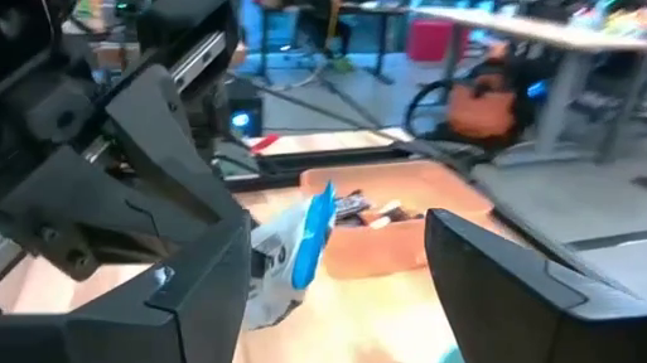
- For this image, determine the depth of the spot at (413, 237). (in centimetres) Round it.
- 42 centimetres
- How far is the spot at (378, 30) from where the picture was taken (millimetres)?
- 4466 millimetres
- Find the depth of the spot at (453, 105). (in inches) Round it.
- 119 inches
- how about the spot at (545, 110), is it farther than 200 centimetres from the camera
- yep
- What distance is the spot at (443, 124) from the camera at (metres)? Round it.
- 3.17 metres
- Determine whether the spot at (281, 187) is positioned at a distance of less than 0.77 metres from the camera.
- yep
